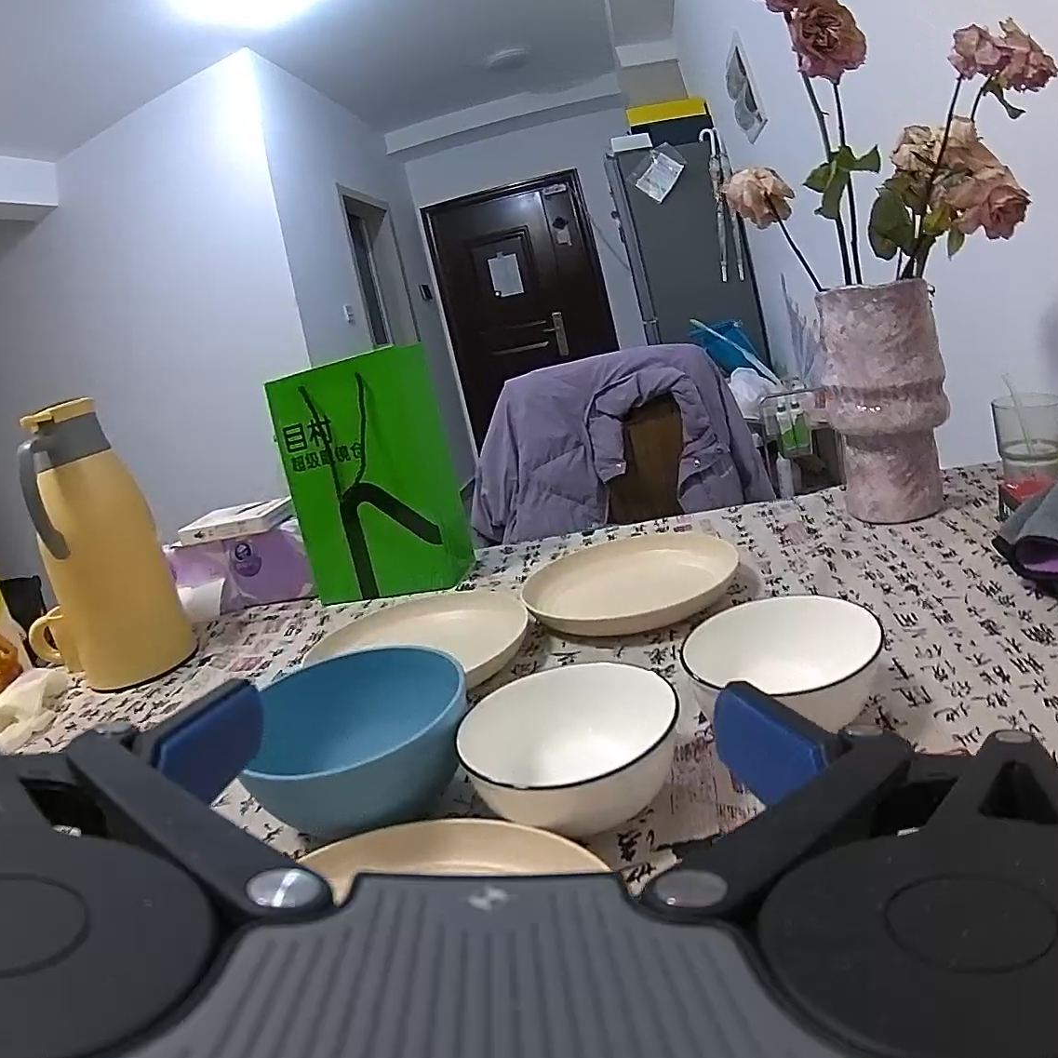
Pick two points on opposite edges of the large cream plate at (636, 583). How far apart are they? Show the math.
True span ~ 20.0 cm
Edge pixels: (525, 605), (738, 565)
Span in pixels = sqrt((738 - 525)**2 + (605 - 565)**2) = 217 px
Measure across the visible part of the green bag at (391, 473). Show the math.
True span ~ 19.3 cm
Edge pixels: (293, 500), (449, 458)
Span in pixels = sqrt((449 - 293)**2 + (500 - 458)**2) = 162 px
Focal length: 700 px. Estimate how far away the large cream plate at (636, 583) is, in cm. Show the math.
Depth = focal length * true span / span in pixels = 700 * 20.0 / 217 = 64.5 cm
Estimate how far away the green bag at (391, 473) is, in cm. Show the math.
Depth = focal length * true span / span in pixels = 700 * 19.3 / 162 = 83.4 cm
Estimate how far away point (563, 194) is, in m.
4.72
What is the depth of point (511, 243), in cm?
489.8
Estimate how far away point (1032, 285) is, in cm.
72.1
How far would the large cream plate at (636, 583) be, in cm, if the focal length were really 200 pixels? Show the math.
Depth = focal length * true span / span in pixels = 200 * 20.0 / 217 = 18.4 cm
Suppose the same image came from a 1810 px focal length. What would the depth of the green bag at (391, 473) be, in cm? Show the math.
Depth = focal length * true span / span in pixels = 1810 * 19.3 / 162 = 215.6 cm
